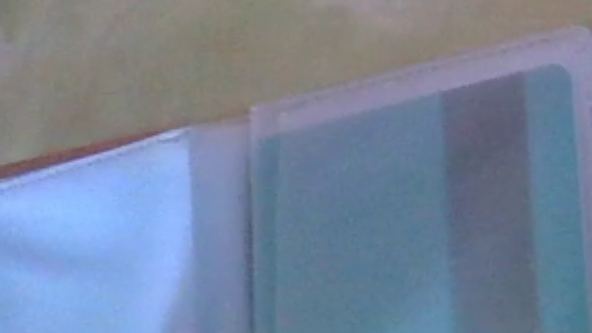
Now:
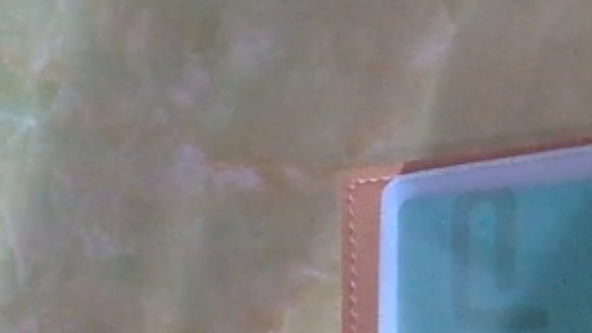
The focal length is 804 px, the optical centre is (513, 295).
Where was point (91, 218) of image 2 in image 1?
out of view
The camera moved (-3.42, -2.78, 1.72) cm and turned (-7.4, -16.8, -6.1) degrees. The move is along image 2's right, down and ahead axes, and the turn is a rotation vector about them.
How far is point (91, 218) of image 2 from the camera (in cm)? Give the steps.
Match in image 1: out of view, so can't triangulate
Estimated depth ≈ 22.9 cm
